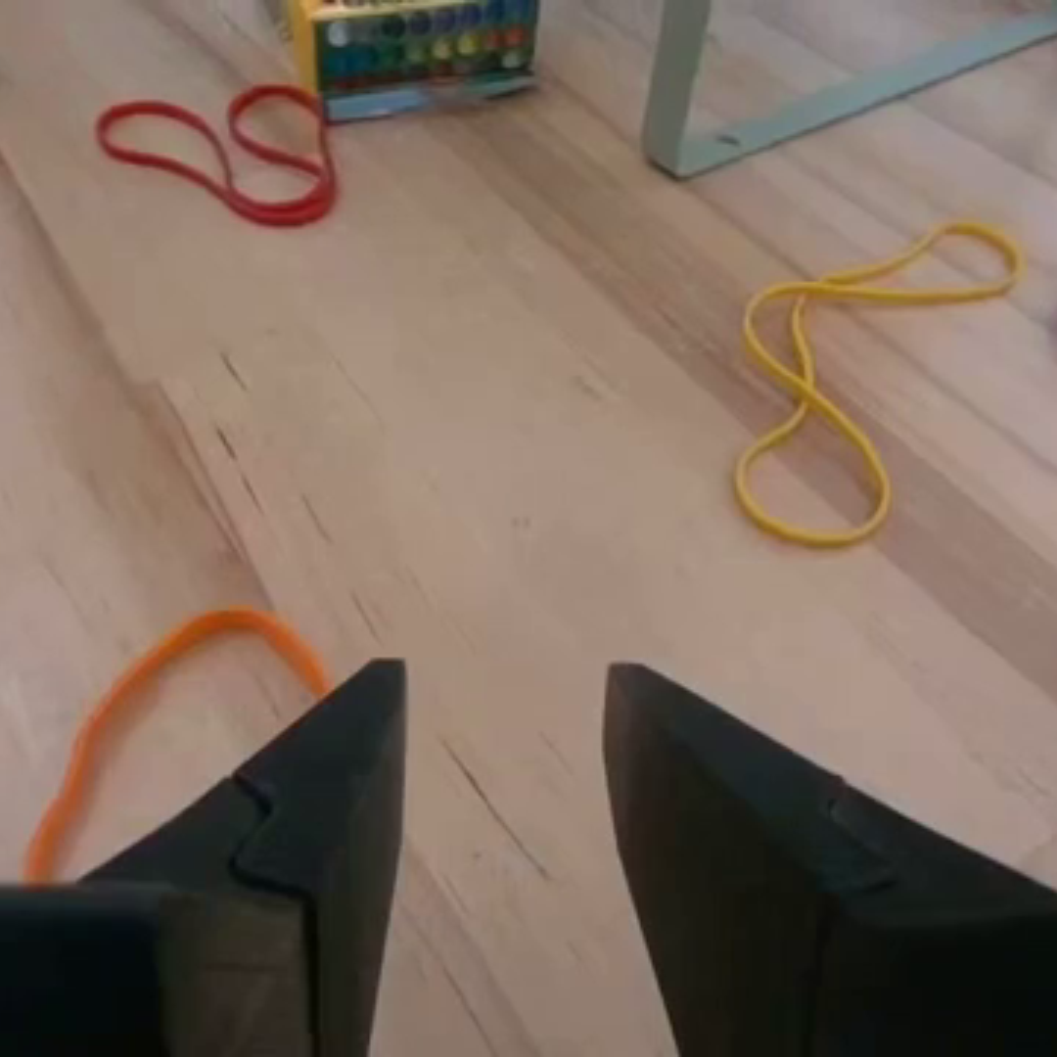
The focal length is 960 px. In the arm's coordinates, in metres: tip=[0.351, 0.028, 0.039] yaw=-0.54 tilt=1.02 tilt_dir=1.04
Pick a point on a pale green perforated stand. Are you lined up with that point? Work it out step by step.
Pale green perforated stand: pixel (685, 151)
Where the gripper would land if lowered vertically: (503, 861)
Error right in the picture ≈ 0.062 m
Error up in the picture ≈ 0.206 m
Picture right, in the arm's axes = (cos(yaw), sin(yaw)) = (cos(-0.54), sin(-0.54)) = (0.858, -0.514)
Picture up, in the arm's axes = (-sin(yaw), cos(yaw)) = (0.514, 0.858)
Move = error right * picture right + error up * picture up = 0.062 * (0.858, -0.514) + 0.206 * (0.514, 0.858) = (0.159, 0.145) m
Goal = tip + move = (0.351, 0.028) + (0.159, 0.145) = (0.510, 0.173) m
Distance to move = sqrt(0.159^2 + 0.145^2) = 0.215 m
Lined up (within 0.02 m)? 0.215 >= 0.02, so no
